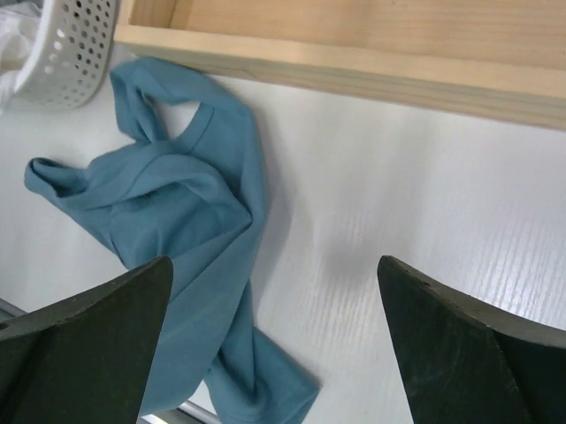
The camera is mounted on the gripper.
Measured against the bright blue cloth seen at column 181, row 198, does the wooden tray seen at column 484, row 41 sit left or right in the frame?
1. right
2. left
1.
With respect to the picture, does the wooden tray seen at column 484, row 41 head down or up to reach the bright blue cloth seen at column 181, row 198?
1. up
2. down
2.
